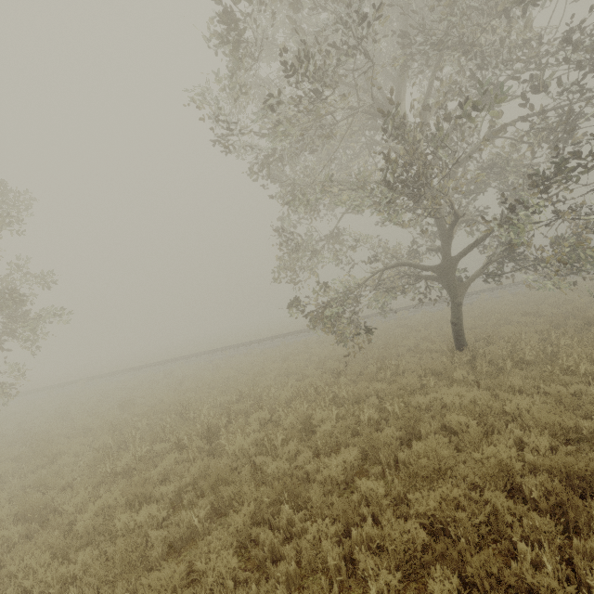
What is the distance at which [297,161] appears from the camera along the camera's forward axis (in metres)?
11.6

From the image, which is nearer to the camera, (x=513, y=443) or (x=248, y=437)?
(x=513, y=443)

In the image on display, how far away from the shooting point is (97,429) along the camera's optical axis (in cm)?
1205

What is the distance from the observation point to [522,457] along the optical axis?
518 centimetres

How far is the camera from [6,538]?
615cm

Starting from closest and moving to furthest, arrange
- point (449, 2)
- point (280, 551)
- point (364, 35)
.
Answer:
1. point (280, 551)
2. point (364, 35)
3. point (449, 2)

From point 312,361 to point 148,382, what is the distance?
10.9 meters

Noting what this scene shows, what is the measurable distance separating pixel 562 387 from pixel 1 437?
20900 millimetres

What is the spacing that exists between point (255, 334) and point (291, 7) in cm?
3304

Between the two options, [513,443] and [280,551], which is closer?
[280,551]

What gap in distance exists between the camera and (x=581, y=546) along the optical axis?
3.43 meters

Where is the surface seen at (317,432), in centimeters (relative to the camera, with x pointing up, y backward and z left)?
(-327, -720, -51)

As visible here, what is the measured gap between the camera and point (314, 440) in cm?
711

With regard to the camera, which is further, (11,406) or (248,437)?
(11,406)

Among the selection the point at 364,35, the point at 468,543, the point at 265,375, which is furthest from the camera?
the point at 265,375

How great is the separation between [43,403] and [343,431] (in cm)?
2412

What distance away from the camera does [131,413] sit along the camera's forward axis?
13.0 m

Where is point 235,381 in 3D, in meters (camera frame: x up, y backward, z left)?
(-3.95, -13.82, 2.87)

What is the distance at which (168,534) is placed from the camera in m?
5.02

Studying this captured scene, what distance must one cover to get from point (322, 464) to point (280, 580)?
8.24 ft

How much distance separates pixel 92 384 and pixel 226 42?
87.9 ft
